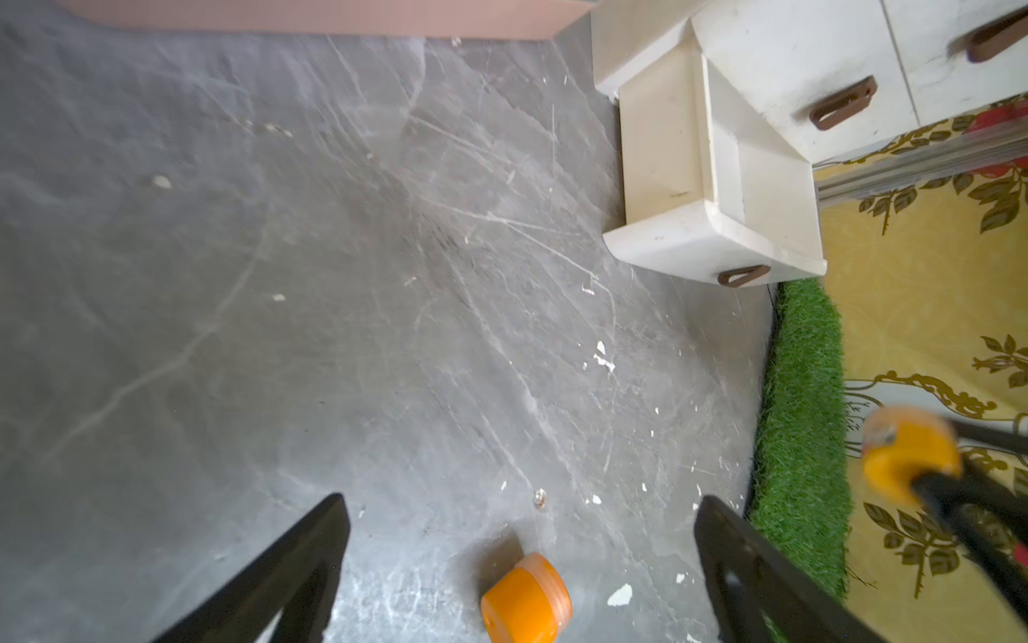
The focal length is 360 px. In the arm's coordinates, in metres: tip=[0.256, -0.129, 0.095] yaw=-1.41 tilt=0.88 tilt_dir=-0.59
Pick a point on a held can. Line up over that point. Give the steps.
Held can: at (908, 454)
Spot straight below the gripper: (393, 452)
Gap right in the picture ≈ 0.206 m
Gap up in the picture ≈ -0.006 m
Picture right, in the arm's axes = (cos(yaw), sin(yaw)) = (cos(-1.41), sin(-1.41)) = (0.160, -0.987)
Picture up, in the arm's axes = (-sin(yaw), cos(yaw)) = (0.987, 0.160)
Move = gap right · picture right + gap up · picture up = 0.206 · (0.160, -0.987) + (-0.006) · (0.987, 0.160) = (0.027, -0.204) m
Goal = tip + move = (0.256, -0.129) + (0.027, -0.204) = (0.283, -0.333) m
Length of the move = √(0.027² + (-0.204)²) = 0.206 m
Already lined up (within 0.02 m)? 0.206 ≥ 0.02, so no
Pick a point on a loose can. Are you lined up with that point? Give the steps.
Loose can: at (525, 599)
Spot straight below the gripper: (393, 452)
Gap right in the picture ≈ 0.055 m
Gap up in the picture ≈ -0.066 m
Picture right, in the arm's axes = (cos(yaw), sin(yaw)) = (cos(-1.41), sin(-1.41)) = (0.160, -0.987)
Picture up, in the arm's axes = (-sin(yaw), cos(yaw)) = (0.987, 0.160)
Move = gap right · picture right + gap up · picture up = 0.055 · (0.160, -0.987) + (-0.066) · (0.987, 0.160) = (-0.056, -0.065) m
Goal = tip + move = (0.256, -0.129) + (-0.056, -0.065) = (0.200, -0.194) m
Length of the move = √((-0.056)² + (-0.065)²) = 0.086 m
Lined up (within 0.02 m)? 0.086 ≥ 0.02, so no
